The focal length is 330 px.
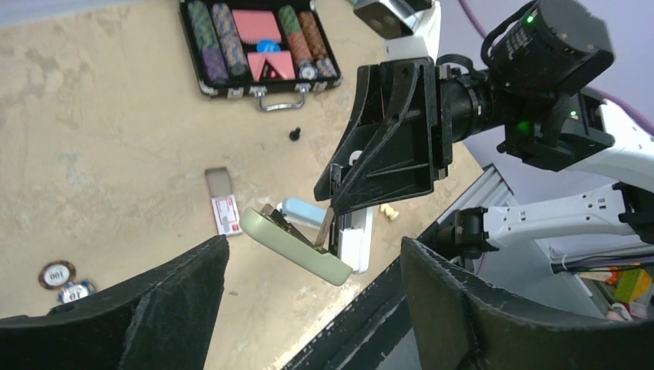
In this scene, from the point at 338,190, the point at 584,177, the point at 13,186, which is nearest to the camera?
the point at 338,190

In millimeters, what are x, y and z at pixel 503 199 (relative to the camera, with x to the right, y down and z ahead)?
(439, 29, 846)

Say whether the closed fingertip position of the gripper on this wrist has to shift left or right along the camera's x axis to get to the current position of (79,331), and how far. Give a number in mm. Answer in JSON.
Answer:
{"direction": "left", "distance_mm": 37}

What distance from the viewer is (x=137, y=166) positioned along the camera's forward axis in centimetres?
53.2

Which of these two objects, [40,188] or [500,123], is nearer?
[500,123]

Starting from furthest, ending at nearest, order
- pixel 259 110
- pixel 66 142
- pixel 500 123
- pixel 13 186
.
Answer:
1. pixel 259 110
2. pixel 66 142
3. pixel 13 186
4. pixel 500 123

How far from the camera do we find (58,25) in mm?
555

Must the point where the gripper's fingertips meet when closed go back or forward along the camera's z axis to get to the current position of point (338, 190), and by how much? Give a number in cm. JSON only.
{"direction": "forward", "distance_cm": 9.8}

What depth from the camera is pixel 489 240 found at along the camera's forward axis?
579mm

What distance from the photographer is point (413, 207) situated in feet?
2.398

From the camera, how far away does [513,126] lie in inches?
12.33

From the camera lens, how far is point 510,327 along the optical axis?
6.0cm

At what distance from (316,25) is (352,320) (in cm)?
62.0

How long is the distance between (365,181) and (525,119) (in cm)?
17.2

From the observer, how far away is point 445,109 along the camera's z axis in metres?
0.248

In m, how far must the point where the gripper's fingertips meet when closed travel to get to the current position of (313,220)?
0.436

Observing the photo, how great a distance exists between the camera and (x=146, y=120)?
0.562 m

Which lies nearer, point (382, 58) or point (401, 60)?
point (401, 60)

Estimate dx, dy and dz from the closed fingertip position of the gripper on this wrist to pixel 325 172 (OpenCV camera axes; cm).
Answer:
(0.2, -3.7, 12.7)

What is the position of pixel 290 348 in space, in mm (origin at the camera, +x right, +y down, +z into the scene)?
(-68, 261, 535)

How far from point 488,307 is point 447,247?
25.24 inches

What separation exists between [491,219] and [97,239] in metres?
0.634

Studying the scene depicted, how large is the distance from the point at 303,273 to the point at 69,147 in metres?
0.420

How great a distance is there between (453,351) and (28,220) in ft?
1.913

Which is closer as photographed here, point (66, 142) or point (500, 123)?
point (500, 123)

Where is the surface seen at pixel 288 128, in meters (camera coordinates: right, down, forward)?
(-0.087, -0.120, 0.668)

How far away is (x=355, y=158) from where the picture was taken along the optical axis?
0.904 feet
